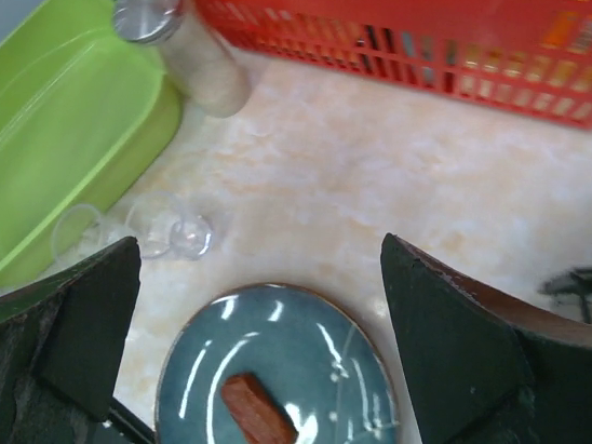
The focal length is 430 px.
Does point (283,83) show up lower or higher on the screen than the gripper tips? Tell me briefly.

Point (283,83) is higher in the image.

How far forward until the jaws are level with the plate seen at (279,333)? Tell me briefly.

About 6.2 centimetres.

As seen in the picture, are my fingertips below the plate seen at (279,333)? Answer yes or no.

No.

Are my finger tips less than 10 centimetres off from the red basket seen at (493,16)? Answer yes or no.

no

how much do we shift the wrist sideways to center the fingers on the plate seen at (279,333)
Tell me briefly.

Around 0.9 centimetres right.

